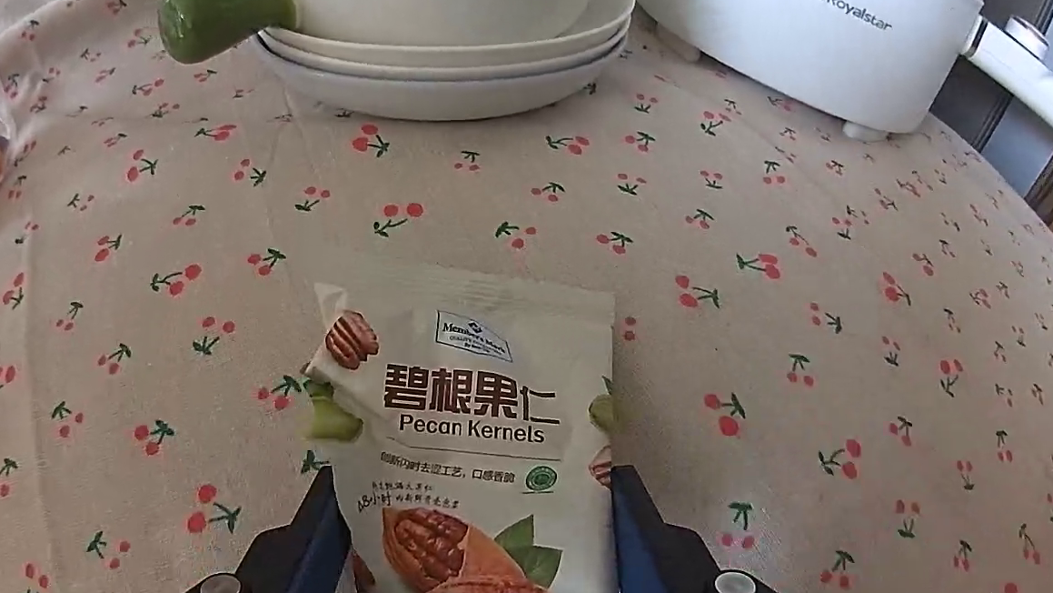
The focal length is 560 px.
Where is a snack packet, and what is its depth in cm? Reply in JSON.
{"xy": [471, 477], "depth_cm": 11.1}
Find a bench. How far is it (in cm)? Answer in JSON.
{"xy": [770, 359], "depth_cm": 15.4}
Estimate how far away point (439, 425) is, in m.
0.114
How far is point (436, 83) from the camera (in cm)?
17.6
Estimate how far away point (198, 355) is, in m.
0.146
